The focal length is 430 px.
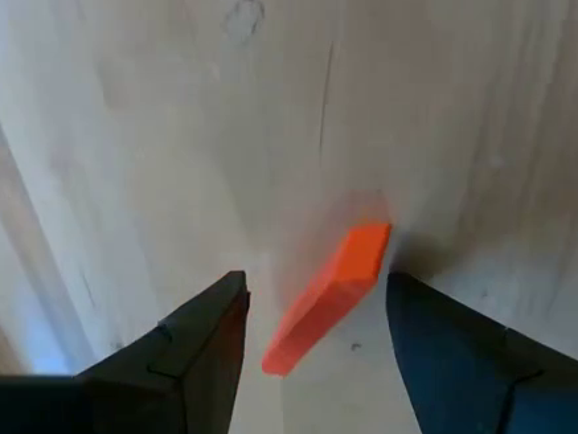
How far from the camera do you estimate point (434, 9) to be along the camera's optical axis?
0.08 m

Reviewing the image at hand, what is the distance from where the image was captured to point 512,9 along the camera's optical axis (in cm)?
7.2

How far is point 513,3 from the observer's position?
0.07 m

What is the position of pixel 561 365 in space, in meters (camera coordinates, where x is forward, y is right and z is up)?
(0.062, 0.040, -0.022)

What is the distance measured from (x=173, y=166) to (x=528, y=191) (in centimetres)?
8.4

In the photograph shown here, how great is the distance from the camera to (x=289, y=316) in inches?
4.78

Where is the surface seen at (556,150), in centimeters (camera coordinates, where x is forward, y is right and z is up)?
(8.0, 5.0, 1.3)

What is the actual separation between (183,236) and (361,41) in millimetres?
74

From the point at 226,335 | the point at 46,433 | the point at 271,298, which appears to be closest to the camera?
the point at 46,433

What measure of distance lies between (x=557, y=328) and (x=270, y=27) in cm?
9.3

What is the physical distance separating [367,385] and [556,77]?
9.8 cm

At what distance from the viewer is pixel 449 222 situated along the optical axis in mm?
95

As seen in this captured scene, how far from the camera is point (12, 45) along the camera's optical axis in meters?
0.11

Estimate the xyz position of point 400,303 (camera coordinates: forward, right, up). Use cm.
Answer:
(9.6, 2.5, -1.9)

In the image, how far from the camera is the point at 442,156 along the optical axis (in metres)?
0.09

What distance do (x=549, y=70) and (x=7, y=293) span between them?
20.7 centimetres

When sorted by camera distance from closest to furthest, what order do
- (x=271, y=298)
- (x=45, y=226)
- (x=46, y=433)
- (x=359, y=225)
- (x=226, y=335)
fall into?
(x=46, y=433), (x=226, y=335), (x=359, y=225), (x=271, y=298), (x=45, y=226)

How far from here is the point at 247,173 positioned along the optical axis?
0.11 m

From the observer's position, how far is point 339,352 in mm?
128

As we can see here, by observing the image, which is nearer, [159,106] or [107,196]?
[159,106]

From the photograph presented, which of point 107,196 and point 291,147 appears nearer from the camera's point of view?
point 291,147

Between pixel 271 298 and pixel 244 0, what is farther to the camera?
pixel 271 298

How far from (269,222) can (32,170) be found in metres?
0.08
